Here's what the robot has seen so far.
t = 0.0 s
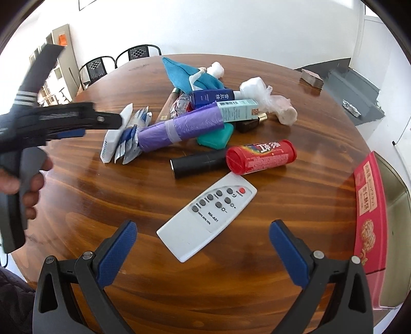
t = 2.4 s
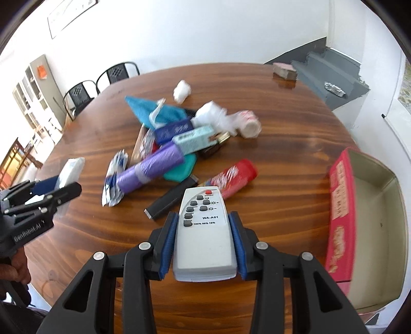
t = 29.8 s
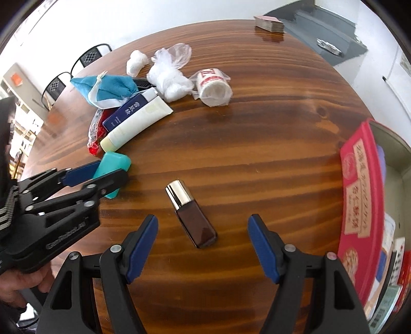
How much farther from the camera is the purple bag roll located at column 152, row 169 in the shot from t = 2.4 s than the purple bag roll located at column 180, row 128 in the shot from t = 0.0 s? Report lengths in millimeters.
29 mm
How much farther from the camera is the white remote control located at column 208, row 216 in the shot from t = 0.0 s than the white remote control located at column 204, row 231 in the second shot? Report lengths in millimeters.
56 mm
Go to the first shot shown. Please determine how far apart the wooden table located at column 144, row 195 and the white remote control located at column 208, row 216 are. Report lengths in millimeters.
75 mm
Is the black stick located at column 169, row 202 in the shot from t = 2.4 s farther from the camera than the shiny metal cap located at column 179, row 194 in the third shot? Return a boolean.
True
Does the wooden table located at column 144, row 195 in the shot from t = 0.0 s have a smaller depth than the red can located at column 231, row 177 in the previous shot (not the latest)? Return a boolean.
True
